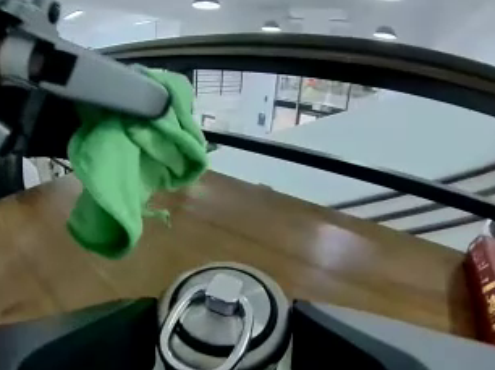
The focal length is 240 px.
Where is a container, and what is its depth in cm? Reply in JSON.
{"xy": [222, 348], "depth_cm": 7.2}
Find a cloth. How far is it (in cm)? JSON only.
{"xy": [131, 159], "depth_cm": 14.9}
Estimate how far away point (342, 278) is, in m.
0.26
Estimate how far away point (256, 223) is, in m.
0.35
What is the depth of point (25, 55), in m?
0.10
